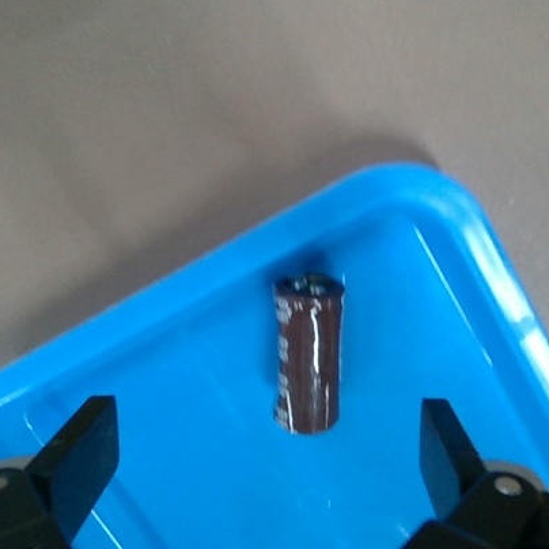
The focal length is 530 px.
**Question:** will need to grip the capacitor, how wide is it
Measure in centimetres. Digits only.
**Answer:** 2.6

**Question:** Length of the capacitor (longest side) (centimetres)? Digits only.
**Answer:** 6.8

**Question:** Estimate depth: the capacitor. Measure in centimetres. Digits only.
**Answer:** 21.1

